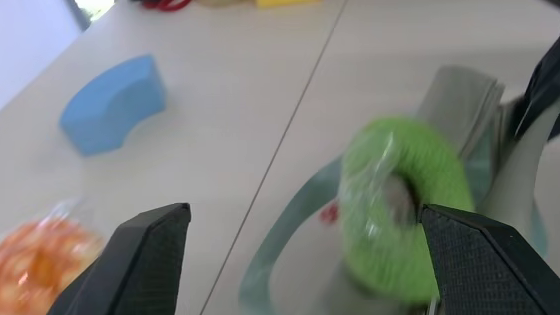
Input: Hey, how wide's the blue block? Tell me briefly.
Output: The blue block is roughly 2.6 inches across.
Input: Estimate the actual length of the blue block. Tell me briefly.
Output: At full length, the blue block measures close to 5.0 inches.
